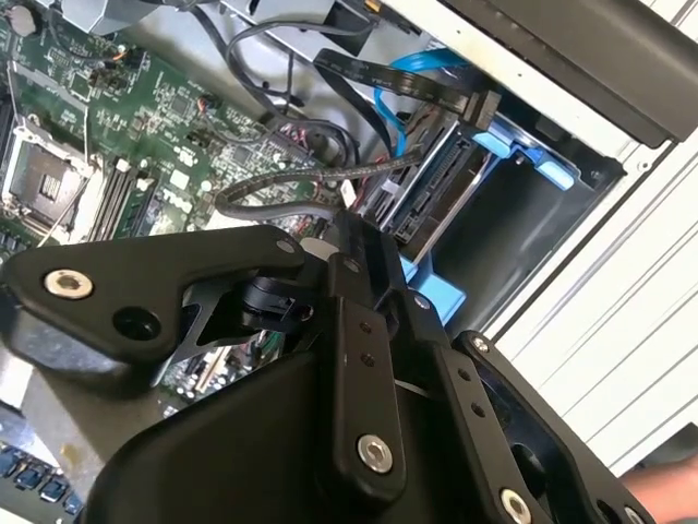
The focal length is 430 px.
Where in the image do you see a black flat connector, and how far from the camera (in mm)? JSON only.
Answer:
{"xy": [480, 107], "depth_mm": 157}

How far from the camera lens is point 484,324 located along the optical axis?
0.21 metres

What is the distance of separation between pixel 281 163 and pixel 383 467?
0.29m

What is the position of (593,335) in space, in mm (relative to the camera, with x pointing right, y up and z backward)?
(216, -66, -375)

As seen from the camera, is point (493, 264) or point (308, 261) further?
point (493, 264)

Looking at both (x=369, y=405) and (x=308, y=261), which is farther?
(x=308, y=261)

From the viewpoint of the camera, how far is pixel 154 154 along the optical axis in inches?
13.62

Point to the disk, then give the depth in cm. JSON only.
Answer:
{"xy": [431, 209], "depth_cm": 20.4}

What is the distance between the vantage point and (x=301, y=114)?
12.84 inches

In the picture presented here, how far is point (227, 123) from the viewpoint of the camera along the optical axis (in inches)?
13.05

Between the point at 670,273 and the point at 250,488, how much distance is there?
0.40 m

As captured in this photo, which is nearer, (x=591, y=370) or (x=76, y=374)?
(x=76, y=374)

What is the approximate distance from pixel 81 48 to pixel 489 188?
325mm

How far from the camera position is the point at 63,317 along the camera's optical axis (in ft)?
0.21

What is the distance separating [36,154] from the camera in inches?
13.94

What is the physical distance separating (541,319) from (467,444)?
33.9 centimetres

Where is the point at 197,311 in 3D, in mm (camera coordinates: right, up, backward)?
(-34, -12, -98)

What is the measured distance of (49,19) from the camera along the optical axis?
0.32 meters

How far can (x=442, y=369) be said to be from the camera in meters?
0.09
